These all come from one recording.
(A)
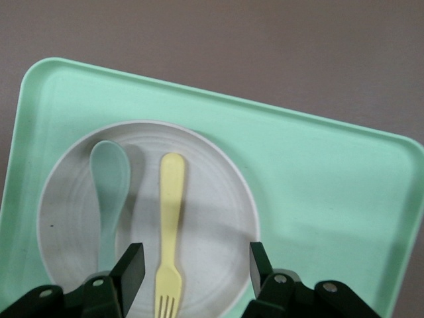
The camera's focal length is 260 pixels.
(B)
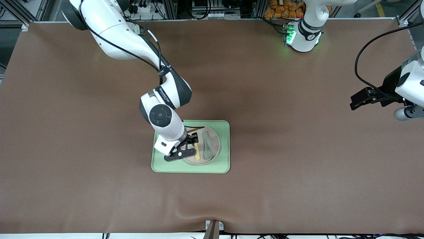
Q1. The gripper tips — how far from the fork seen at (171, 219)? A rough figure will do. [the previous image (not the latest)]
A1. The fork seen at (171, 219) is 8 cm away.

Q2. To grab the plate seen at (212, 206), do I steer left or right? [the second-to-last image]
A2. Right, that's it.

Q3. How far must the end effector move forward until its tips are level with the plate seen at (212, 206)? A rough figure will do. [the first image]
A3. 8 cm or so.

